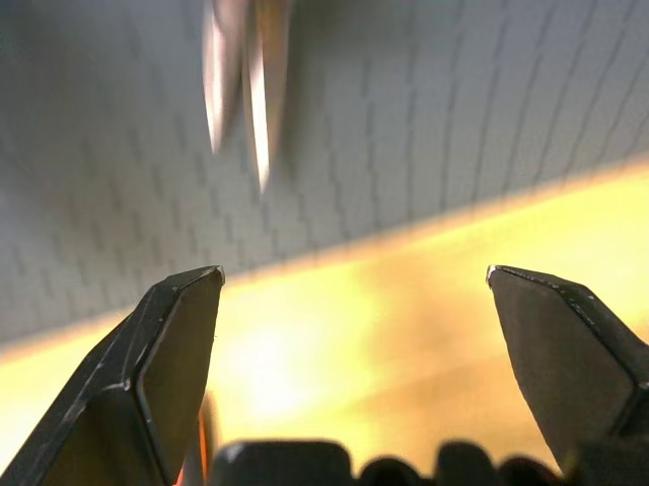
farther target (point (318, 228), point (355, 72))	Point (318, 228)
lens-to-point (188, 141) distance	21.6 cm
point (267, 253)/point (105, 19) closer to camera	Point (105, 19)
